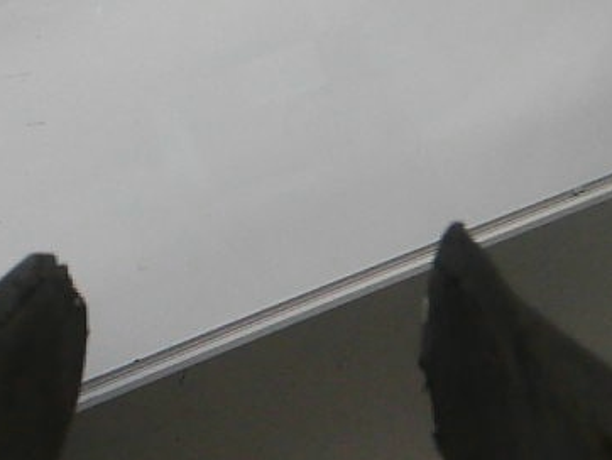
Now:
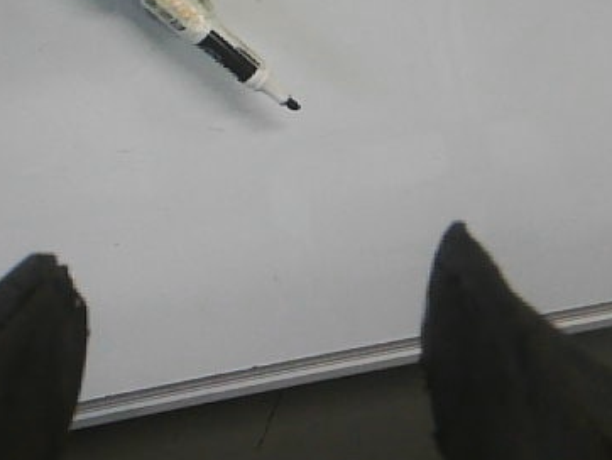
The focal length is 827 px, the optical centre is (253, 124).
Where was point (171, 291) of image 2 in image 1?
hidden
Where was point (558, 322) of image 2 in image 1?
hidden
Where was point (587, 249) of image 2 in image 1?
[464, 174]
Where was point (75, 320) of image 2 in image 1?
on the gripper
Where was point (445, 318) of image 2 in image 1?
on the gripper
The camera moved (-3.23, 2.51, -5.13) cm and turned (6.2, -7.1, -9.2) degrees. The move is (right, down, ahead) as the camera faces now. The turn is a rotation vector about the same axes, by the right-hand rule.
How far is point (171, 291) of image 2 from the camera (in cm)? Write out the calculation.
Match in image 1: hidden, so can't triangulate
Depth ≈ 45.4 cm
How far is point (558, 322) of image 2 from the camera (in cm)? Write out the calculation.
Match in image 1: hidden, so can't triangulate
Depth ≈ 49.1 cm
